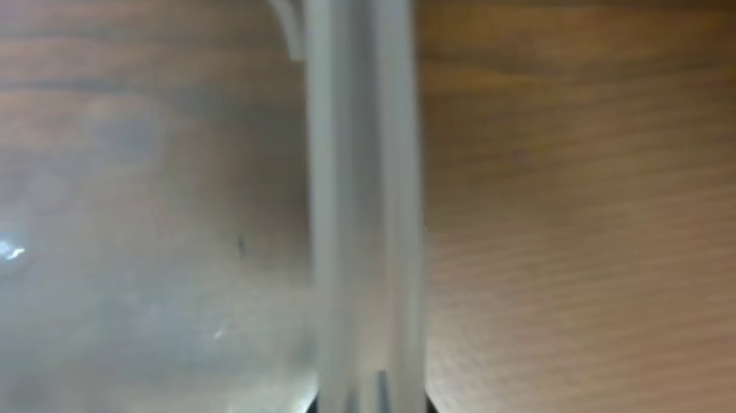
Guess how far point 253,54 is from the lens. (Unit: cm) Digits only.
16.5
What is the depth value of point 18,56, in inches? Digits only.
6.4
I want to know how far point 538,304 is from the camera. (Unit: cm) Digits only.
17.4
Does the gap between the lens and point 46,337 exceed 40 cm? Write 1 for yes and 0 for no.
0
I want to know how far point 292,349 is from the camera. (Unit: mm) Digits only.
170
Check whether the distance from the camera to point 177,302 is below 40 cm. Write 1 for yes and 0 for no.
1
